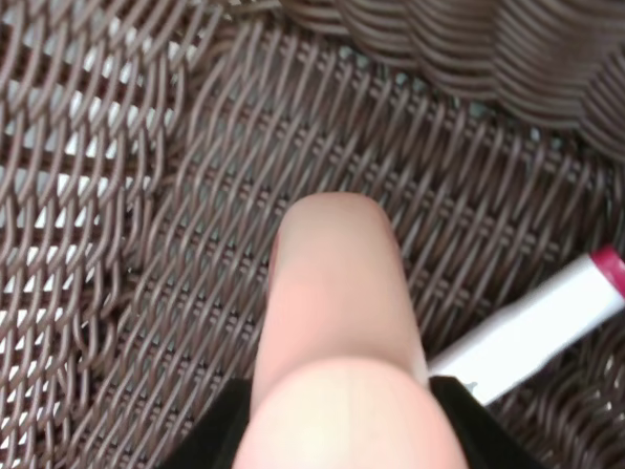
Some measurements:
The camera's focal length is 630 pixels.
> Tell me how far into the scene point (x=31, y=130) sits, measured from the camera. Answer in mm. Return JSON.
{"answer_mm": 153}
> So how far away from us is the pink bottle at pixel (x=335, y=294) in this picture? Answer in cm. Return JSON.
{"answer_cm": 10.8}
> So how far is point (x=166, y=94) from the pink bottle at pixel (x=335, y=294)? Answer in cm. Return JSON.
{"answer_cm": 9.2}
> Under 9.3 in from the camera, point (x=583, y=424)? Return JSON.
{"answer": true}
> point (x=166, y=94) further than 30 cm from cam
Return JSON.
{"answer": false}
